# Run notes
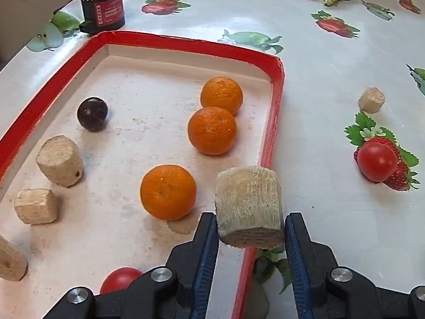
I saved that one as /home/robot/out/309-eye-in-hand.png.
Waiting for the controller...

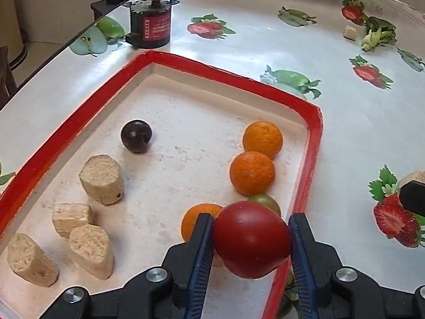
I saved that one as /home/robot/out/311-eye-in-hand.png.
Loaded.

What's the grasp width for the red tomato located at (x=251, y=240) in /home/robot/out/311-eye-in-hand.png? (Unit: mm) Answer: A gripper closing on the red tomato located at (x=251, y=240) in /home/robot/out/311-eye-in-hand.png needs an opening of about 30 mm.
